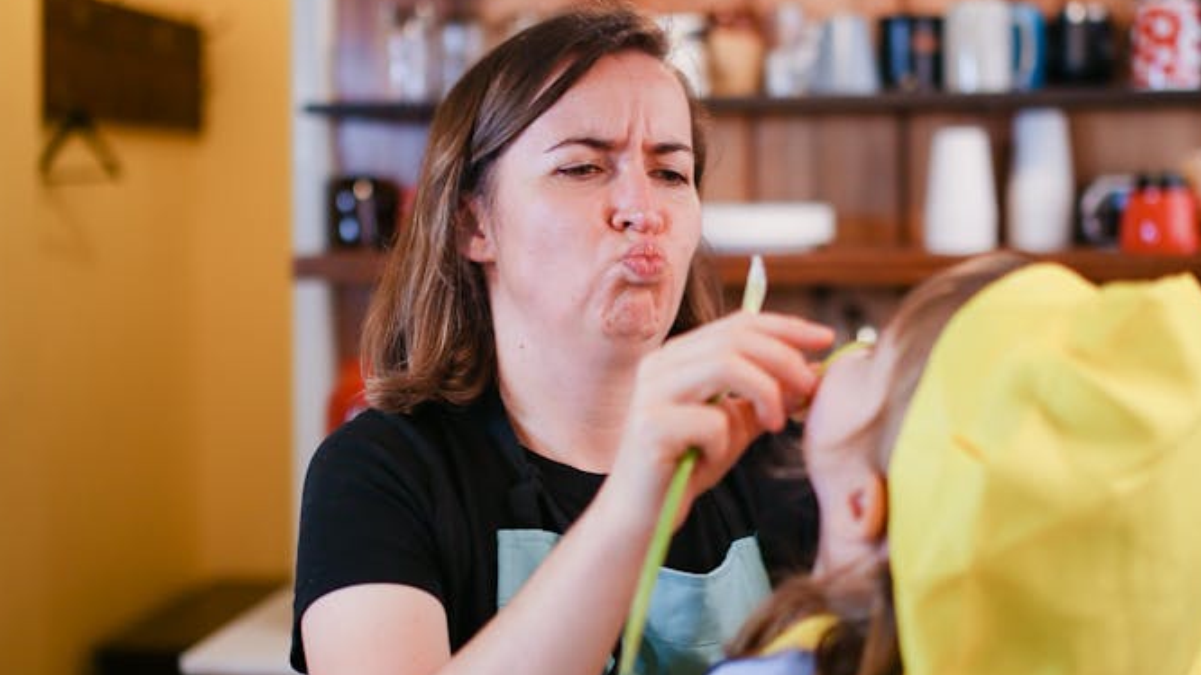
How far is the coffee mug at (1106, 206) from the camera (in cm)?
304.3
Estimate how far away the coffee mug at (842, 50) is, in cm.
303.1
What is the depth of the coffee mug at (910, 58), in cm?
302.3
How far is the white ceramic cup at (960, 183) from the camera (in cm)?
299.6
